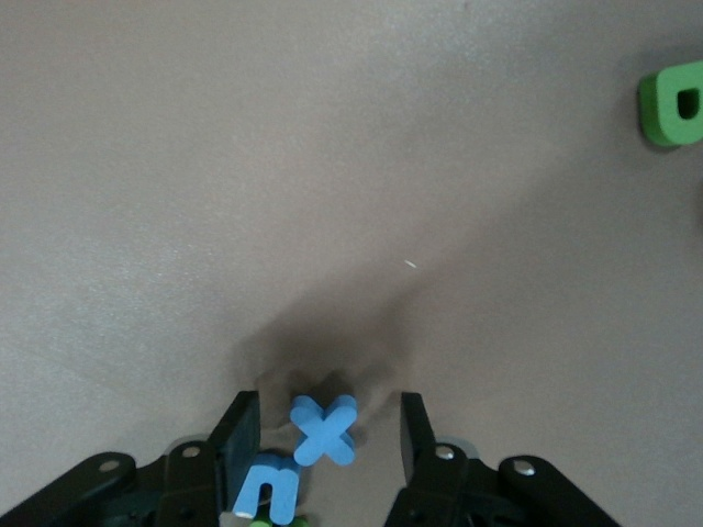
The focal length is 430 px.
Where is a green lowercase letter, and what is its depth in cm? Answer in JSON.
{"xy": [674, 103], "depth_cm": 13.5}
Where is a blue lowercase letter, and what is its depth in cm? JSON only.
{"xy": [286, 491], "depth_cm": 15.6}
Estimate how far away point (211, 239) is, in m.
0.149
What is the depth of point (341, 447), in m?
0.153
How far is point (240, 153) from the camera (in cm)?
14.4
